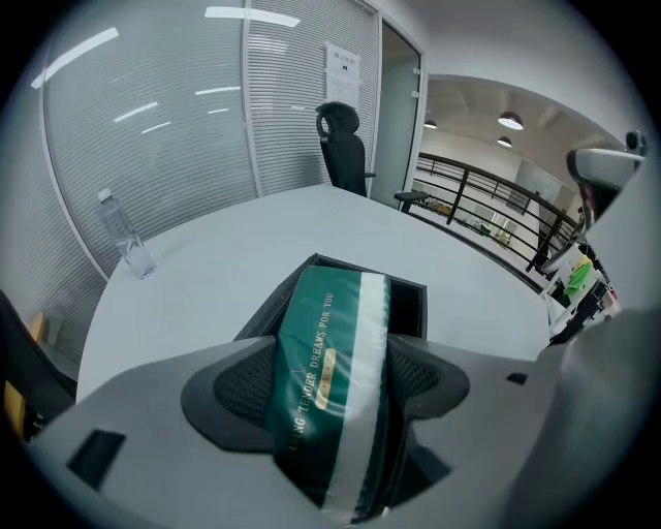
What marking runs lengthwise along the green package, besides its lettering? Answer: A broad white stripe
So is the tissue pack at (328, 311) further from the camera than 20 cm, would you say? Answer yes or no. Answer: no
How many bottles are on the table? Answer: There is one bottle on the table.
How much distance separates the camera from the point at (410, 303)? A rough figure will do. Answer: 14 cm
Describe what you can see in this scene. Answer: A gripper is over a white table in an office, with a green and white package between its jaws and a black container just beyond it. A clear bottle stands on the left side of the table, and a black office chair is on the far side. Behind are glass partitions with blinds, and a dark railing overlooks an open area to the right.
